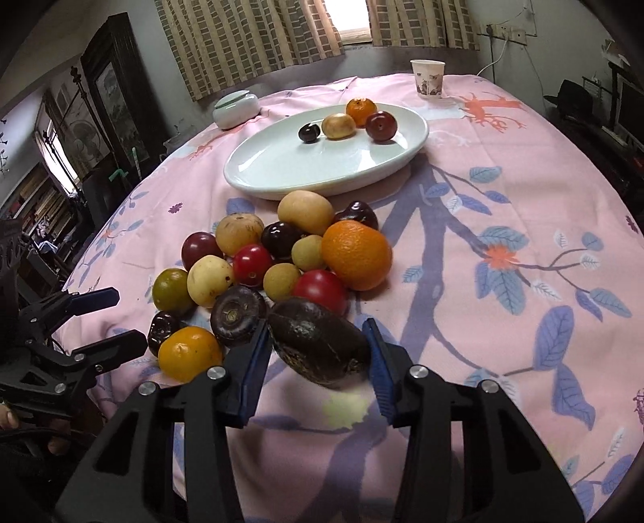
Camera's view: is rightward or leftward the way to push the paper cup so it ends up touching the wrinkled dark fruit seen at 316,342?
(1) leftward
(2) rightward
(1)
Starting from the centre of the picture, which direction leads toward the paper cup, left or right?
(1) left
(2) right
(2)
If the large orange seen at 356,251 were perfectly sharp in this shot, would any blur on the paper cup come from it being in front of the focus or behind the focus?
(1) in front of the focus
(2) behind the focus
(2)
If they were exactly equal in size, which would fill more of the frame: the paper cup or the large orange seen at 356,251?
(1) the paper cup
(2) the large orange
(2)
